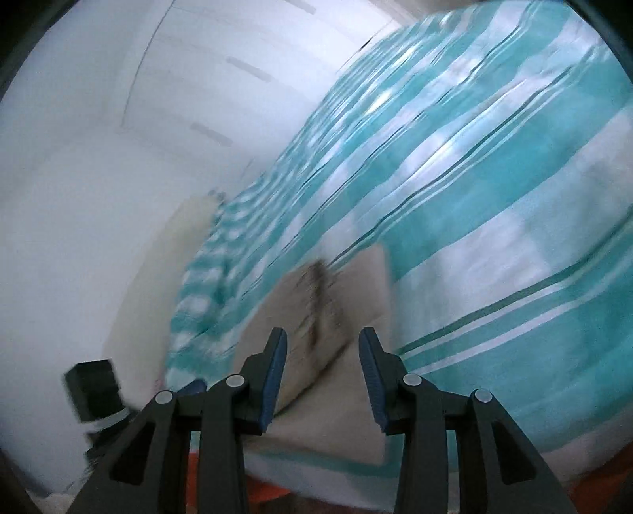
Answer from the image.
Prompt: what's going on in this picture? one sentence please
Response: a robot gripper with two dark fingers is facing a beige cloth lying on teal and white striped fabric, with pale walls behind.

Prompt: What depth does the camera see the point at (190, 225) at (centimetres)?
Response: 158.0 cm

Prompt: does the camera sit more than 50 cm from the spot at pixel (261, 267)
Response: yes

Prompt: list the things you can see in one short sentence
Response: there's a striped teal and white fabric, a beige cloth, a black gripper, a dark object on the left and a pale wall.

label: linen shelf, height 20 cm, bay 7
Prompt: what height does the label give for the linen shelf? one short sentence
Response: the label gives a height of 20 cm.

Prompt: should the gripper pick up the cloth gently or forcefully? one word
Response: gently

